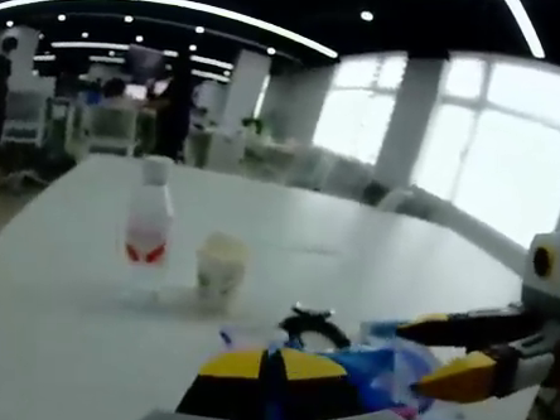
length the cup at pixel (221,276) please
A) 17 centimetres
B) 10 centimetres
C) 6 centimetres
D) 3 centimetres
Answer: B
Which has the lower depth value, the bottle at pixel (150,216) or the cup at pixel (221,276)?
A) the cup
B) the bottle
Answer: B
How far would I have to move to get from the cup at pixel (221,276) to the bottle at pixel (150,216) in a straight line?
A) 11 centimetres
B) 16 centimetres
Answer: A
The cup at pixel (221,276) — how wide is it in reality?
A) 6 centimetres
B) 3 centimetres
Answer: A
